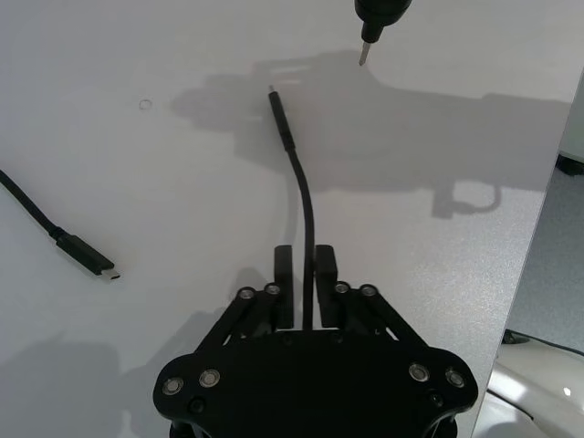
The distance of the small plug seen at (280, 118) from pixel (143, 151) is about 8.0 centimeters.
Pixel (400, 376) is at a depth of 9.9 centimeters.
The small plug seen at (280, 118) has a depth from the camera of 20.5 centimeters.
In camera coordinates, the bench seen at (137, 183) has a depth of 19.5 centimeters.
